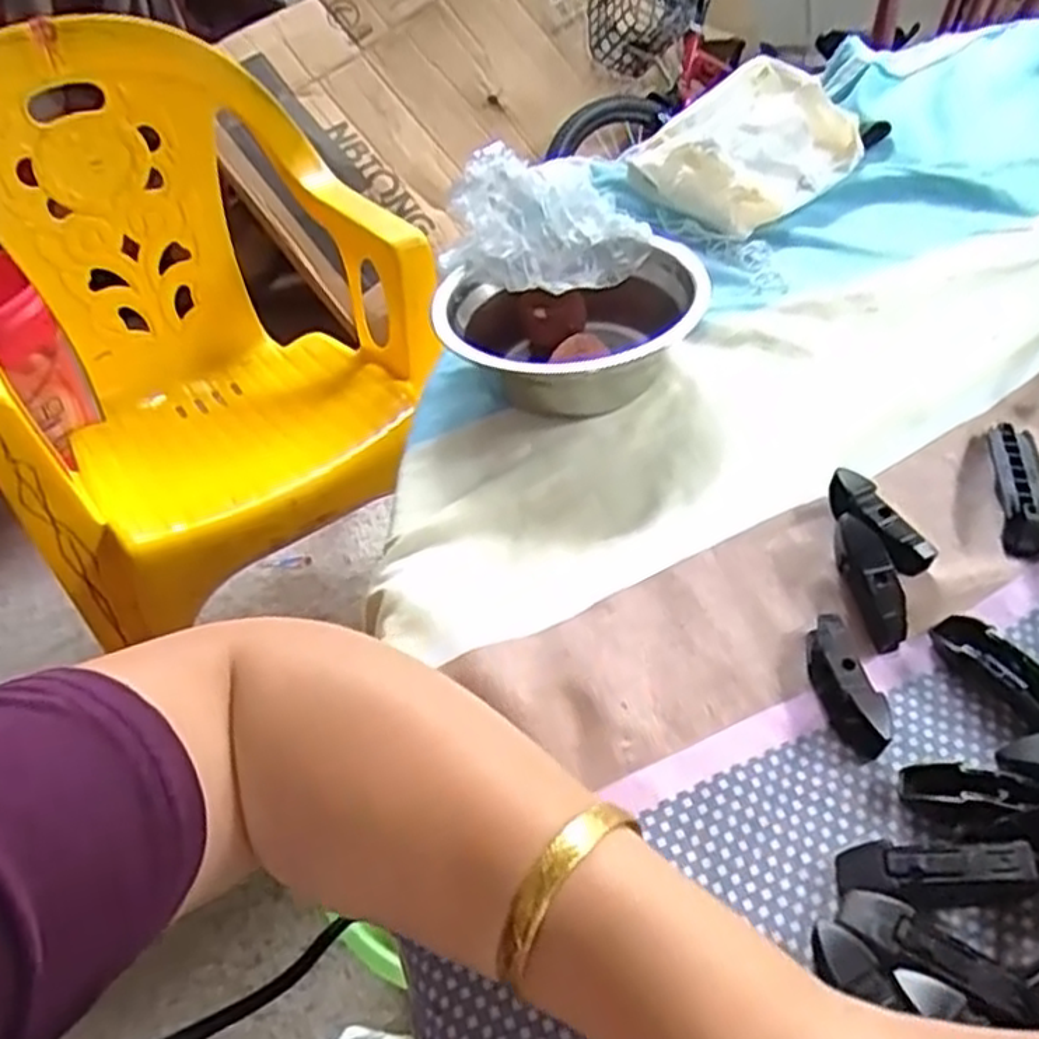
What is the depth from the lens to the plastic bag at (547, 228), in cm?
46.4
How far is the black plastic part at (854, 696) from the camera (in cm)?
31.0
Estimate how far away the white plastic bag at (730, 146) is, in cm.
57.4
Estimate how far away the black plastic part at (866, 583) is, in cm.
33.4
